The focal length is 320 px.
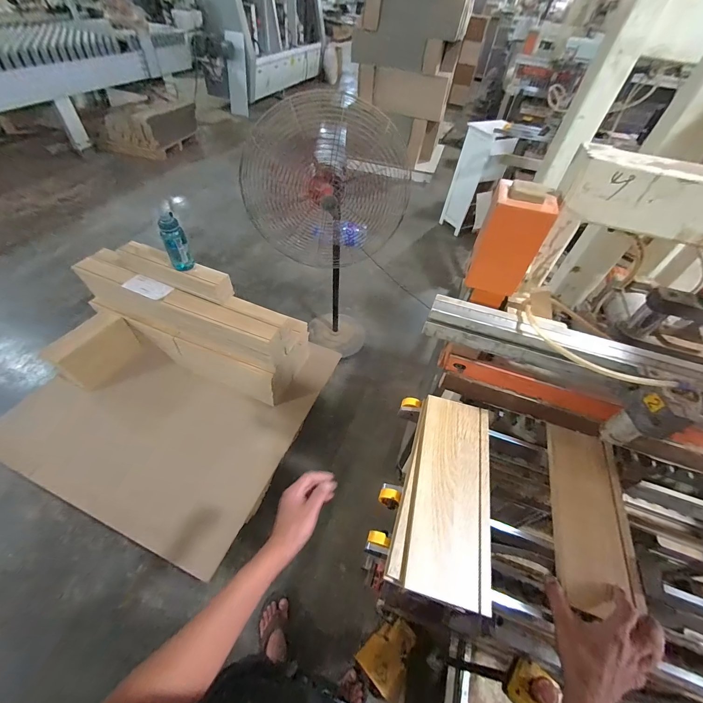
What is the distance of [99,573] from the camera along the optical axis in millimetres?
1185

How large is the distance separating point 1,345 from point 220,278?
5.236 ft

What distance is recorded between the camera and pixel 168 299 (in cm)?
138.7

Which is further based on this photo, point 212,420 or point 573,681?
point 212,420

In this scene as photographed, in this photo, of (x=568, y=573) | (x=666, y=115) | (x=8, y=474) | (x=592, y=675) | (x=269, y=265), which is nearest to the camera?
(x=592, y=675)

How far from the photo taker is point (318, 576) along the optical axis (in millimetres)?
1303

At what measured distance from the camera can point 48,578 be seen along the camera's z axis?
1.180m

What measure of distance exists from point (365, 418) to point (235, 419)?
2.266 ft

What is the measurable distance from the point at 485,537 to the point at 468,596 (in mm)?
80

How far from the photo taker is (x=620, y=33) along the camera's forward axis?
1011 millimetres

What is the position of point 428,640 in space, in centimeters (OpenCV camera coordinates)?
(25.9, 96.8, 105.8)

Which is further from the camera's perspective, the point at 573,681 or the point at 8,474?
the point at 8,474

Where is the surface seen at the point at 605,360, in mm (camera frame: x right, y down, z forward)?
(410, 15, 510)

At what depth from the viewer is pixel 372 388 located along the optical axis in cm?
186.8

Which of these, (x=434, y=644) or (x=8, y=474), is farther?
(x=8, y=474)

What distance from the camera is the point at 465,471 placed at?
1.737 ft

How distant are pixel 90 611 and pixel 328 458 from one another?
104.0 centimetres

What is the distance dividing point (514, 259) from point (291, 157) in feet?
6.403

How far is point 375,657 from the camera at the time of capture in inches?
41.27

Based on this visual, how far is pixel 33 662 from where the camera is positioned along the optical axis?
1065 mm

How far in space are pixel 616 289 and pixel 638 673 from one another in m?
0.840

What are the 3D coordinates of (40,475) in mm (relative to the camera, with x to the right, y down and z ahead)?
(-1270, 506, 1289)

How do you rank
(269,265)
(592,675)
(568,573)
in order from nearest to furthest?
1. (592,675)
2. (568,573)
3. (269,265)
